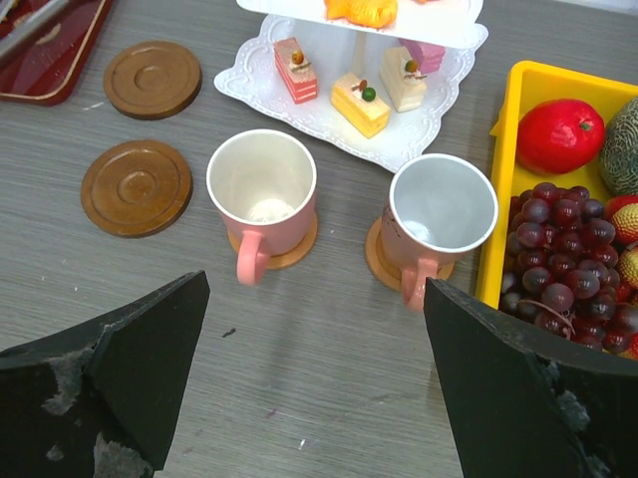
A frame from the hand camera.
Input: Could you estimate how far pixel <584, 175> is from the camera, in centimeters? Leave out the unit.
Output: 42.0
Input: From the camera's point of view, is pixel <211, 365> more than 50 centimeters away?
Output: no
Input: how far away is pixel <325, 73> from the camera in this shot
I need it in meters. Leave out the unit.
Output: 0.462
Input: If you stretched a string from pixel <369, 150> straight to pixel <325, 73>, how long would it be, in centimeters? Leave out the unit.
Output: 12.0
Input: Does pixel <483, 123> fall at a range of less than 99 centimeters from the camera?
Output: yes
